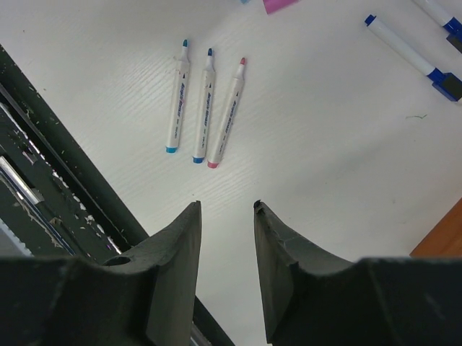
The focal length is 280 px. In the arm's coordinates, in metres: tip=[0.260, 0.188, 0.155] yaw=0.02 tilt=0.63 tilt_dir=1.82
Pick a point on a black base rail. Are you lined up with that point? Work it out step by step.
Black base rail: pixel (43, 180)
Going straight down, the gripper lands at: (251, 151)
Error right in the picture: about -0.251 m
Error up in the picture: about -0.044 m
Picture right, in the arm's axes = (cos(yaw), sin(yaw)) = (cos(0.02), sin(0.02)) = (1.000, 0.020)
Picture up, in the arm's axes = (-sin(yaw), cos(yaw)) = (-0.020, 1.000)
Move = error right * picture right + error up * picture up = -0.251 * (1.000, 0.020) + (-0.044) * (-0.020, 1.000) = (-0.250, -0.049) m
New position = tip + move = (0.260, 0.188) + (-0.250, -0.049) = (0.010, 0.139) m
Distance to move = sqrt((-0.250)^2 + (-0.049)^2) = 0.255 m
Lined up (within 0.02 m)? 0.255 >= 0.02, so no
